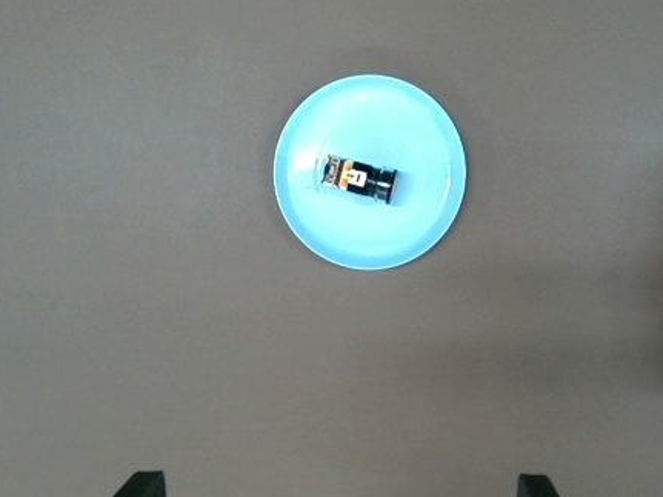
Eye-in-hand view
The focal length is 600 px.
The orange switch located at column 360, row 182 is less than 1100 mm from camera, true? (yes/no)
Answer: yes
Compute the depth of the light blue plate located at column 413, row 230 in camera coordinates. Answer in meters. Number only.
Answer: 0.591
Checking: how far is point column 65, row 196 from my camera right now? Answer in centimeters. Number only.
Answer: 62.4
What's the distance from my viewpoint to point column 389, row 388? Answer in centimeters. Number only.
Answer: 61.2
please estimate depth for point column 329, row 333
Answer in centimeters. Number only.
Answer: 61.2
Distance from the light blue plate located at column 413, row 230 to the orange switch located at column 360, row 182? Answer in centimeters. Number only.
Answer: 7.5
